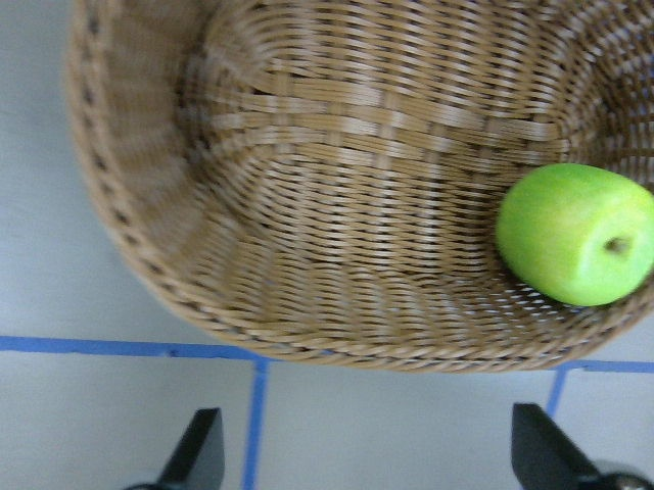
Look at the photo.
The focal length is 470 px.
[INFO] camera proximity the spot at column 532, row 263 vs the spot at column 603, row 147: the spot at column 532, row 263
[INFO] the spot at column 472, row 153 z distance from camera: 12 in
[INFO] depth at the spot at column 383, row 352: 10 in
[INFO] distance from camera to the spot at column 373, row 335: 10 in
[INFO] real distance the spot at column 421, row 196 to the spot at column 373, row 335: 4 in
[INFO] the spot at column 37, row 385 camera depth: 11 in
[INFO] d(the spot at column 383, row 352, the spot at column 603, row 147): 8 in
